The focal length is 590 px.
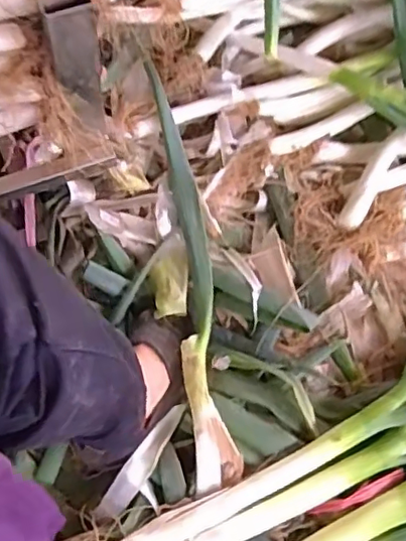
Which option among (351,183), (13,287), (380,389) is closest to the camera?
(13,287)

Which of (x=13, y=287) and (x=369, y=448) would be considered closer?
(x=13, y=287)

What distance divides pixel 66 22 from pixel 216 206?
347mm

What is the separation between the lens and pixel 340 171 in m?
0.786

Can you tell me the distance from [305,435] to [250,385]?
0.083 meters

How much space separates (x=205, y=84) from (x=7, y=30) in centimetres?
36.7

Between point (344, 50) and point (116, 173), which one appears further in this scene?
point (344, 50)

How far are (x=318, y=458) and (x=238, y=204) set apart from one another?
33.3 cm

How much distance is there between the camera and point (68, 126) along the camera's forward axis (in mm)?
554

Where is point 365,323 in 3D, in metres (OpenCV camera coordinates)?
(0.200, 0.066, 0.725)

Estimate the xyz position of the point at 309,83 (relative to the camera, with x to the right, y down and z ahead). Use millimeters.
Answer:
(144, -254, 801)

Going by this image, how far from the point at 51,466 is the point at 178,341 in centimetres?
19.6

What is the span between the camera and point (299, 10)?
33.28 inches

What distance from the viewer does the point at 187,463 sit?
0.629 meters

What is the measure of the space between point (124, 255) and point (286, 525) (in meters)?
0.363

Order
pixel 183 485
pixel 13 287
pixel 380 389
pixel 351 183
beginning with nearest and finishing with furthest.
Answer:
pixel 13 287
pixel 183 485
pixel 380 389
pixel 351 183

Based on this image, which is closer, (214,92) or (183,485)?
(183,485)

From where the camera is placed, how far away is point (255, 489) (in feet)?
2.012

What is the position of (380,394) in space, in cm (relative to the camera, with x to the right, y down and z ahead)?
(19.9, 14.0, 66.0)

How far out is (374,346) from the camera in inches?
28.04

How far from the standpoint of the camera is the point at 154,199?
745mm

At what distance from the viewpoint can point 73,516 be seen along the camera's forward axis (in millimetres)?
596

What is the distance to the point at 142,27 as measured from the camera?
2.628 feet
